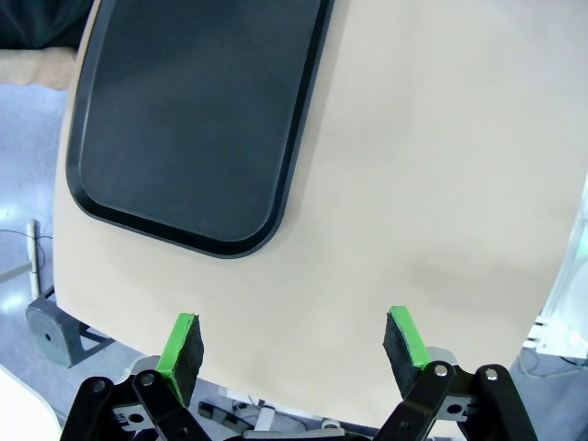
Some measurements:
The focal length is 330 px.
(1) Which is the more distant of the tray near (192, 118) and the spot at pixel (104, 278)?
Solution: The spot at pixel (104, 278).
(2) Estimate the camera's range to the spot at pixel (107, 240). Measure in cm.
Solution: 34.8 centimetres.
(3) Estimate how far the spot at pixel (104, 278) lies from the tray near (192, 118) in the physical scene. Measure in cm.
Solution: 22.3 centimetres.
